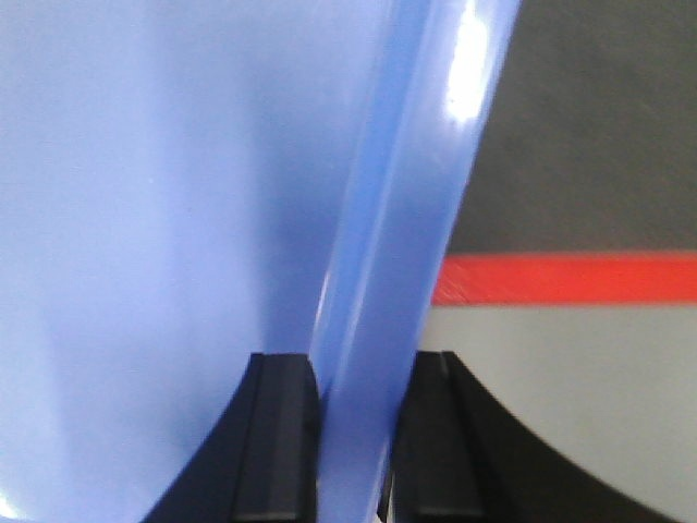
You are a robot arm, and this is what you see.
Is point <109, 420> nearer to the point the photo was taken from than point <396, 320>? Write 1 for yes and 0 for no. 0
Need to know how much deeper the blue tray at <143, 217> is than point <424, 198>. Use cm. 4.4 centimeters, approximately.
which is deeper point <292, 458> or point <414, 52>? I think point <414, 52>.
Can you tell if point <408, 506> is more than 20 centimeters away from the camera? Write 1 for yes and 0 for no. 0
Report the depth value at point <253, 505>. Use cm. Estimated at 7.0 centimeters.
